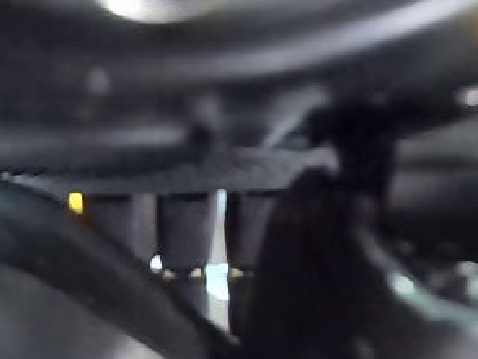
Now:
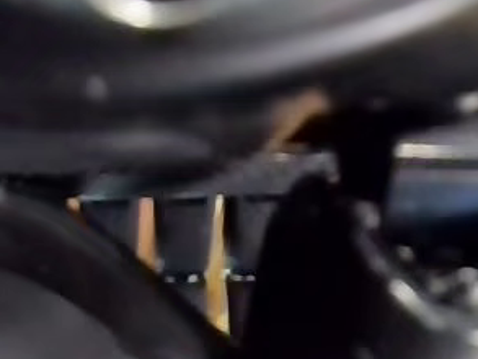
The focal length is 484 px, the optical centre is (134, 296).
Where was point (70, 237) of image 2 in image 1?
moved
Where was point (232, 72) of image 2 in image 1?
moved
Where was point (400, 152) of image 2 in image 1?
moved
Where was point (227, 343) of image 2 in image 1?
on the gripper
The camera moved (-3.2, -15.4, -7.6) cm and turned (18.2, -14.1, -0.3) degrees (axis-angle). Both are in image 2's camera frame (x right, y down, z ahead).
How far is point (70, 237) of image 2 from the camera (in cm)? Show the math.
Match in image 1: it moved, so can't triangulate
Depth by eye ≈ 8.1 cm
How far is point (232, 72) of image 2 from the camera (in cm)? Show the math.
Match in image 1: it moved, so can't triangulate
Depth by eye ≈ 4.4 cm
